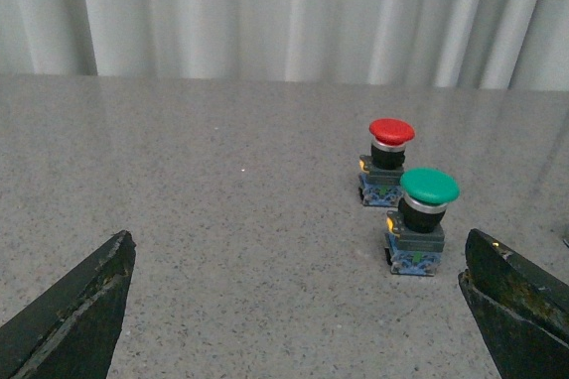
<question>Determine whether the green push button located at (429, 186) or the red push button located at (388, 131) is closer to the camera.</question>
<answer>green push button</answer>
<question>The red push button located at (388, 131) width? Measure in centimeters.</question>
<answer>3.6</answer>
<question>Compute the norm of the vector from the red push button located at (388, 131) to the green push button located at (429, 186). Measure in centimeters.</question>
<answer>8.9</answer>
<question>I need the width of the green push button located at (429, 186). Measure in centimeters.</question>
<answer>3.5</answer>
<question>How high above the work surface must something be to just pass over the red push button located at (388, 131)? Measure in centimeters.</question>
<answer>7.7</answer>
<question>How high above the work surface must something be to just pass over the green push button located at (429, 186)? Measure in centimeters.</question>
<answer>7.9</answer>
